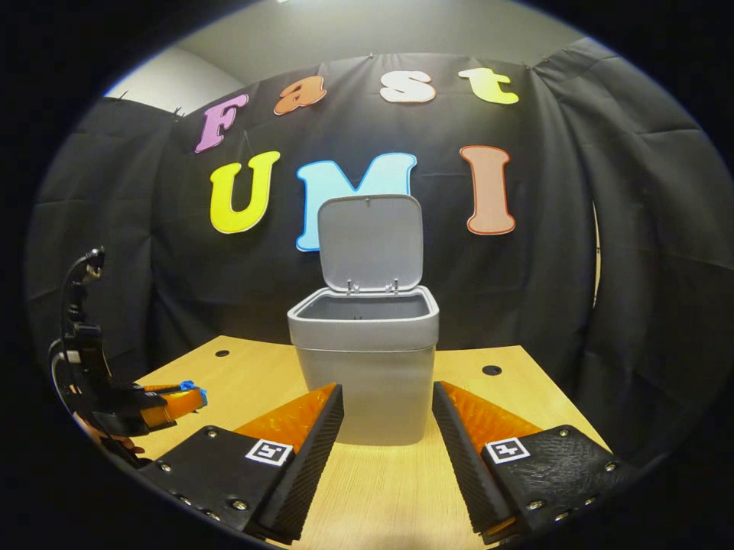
Input: Which sits closer to the camera, the black cloth wall at (584,229) or the bin at (365,366), in this frame?
Output: the bin
Input: What distance separates the surface at (554,347) from the camera?
Output: 59.9 cm
Input: Which sits further from the lens, the surface at (462,275) or the surface at (371,257)?
Output: the surface at (462,275)
Input: What's the spatial distance between the surface at (462,275) and the bin at (365,366)?
Output: 45.7 cm
